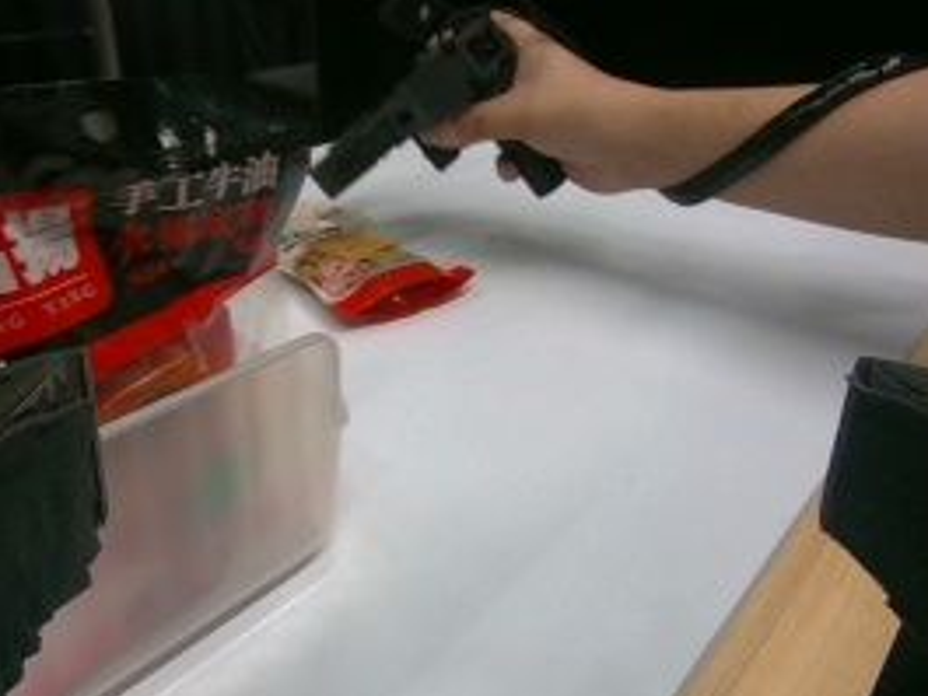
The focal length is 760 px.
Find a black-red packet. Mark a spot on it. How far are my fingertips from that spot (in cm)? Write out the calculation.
Where the fingertips would meet: at (457, 408), depth ≈ 11.4 cm
Black-red packet: at (85, 236), depth ≈ 17.3 cm
Ahead = object depth - fingertip depth = 17.3 - 11.4 = 5.9 cm
Right of the fingertips ≈ -7.9 cm
Down from the fingertips ≈ -3.5 cm
Total distance = sqrt(ahead^2 + right^2 + down^2) = sqrt(5.9^2 + (-7.9)^2 + (-3.5)^2) = 10.5 cm
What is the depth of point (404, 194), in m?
0.595
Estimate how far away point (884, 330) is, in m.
0.408
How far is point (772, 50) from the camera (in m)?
1.055
